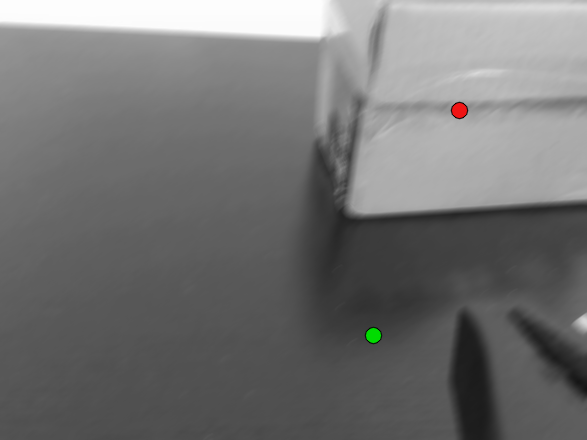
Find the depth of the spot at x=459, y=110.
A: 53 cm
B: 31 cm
B
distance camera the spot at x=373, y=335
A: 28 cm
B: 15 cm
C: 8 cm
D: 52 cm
A
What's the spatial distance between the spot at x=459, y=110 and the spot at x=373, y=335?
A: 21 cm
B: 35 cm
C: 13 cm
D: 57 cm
C
